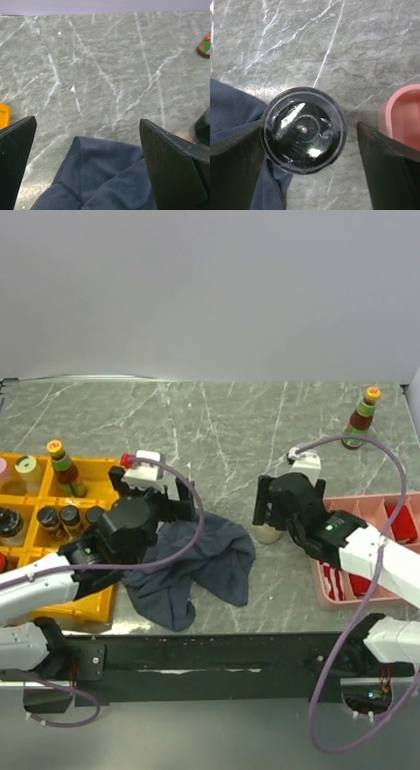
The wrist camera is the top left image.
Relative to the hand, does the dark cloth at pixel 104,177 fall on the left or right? Right.
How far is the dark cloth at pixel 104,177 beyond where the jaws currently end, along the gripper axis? 15 millimetres.
